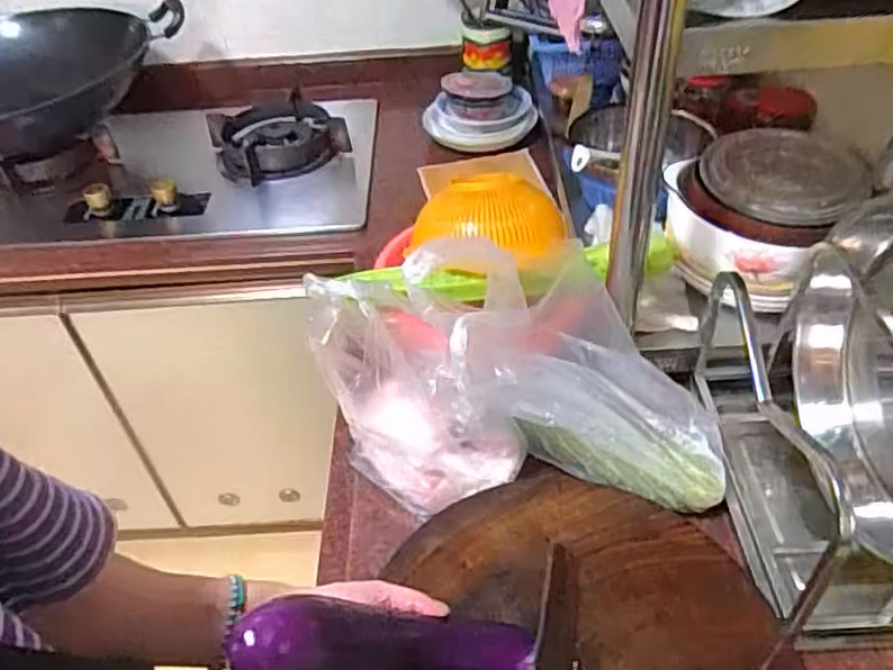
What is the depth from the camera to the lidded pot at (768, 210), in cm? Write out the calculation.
Opposite edges: (663, 179), (874, 179)
Real size across the view ≈ 22.5 cm
Size in the image = 874 - 663 = 211 px
Focal length ≈ 710 px
Depth = focal length * real size / size in the image = 710 * 22.5 / 211 = 75.7 cm
